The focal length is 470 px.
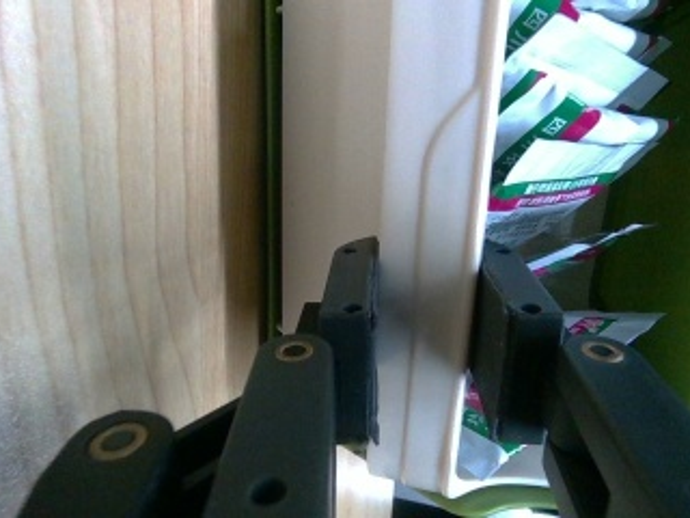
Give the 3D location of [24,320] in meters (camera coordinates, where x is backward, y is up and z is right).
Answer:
(-0.070, -0.009, -0.046)

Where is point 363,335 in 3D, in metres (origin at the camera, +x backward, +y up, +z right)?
(-0.073, -0.012, 0.003)

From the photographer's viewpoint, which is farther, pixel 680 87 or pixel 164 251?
pixel 680 87

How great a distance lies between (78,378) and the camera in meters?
0.081

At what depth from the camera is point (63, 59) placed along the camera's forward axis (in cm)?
7.1

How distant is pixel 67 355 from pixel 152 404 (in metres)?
0.027

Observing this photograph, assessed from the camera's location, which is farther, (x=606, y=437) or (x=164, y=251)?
(x=164, y=251)

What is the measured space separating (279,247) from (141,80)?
0.203ft

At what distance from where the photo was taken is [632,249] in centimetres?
16.7

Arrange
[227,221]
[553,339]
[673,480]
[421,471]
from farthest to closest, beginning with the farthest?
[227,221]
[421,471]
[553,339]
[673,480]

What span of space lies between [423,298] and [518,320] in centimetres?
2.2

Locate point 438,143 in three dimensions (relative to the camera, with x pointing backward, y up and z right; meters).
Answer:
(-0.081, 0.020, 0.016)

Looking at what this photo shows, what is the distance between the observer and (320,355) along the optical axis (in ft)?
0.227

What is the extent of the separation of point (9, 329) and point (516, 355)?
0.241 ft

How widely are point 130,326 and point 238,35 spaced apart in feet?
0.233

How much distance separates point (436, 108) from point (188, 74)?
52mm

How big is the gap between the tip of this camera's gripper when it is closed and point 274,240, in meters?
0.044

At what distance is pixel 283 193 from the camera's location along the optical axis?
0.129 m

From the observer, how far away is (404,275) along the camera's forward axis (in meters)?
0.089

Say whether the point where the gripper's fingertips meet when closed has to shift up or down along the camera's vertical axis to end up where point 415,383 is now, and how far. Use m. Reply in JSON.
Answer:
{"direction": "down", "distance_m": 0.018}

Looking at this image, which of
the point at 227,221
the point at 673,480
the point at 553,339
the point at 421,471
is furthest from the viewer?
the point at 227,221

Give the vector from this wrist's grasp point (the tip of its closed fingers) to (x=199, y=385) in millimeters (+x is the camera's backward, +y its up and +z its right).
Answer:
(-5, -24, -51)

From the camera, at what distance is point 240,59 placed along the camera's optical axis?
11.6cm

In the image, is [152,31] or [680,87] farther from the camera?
[680,87]

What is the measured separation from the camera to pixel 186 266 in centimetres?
10.6

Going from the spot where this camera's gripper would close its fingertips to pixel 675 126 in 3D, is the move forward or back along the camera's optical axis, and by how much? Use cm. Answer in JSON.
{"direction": "forward", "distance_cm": 2.7}

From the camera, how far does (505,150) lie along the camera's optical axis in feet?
0.338
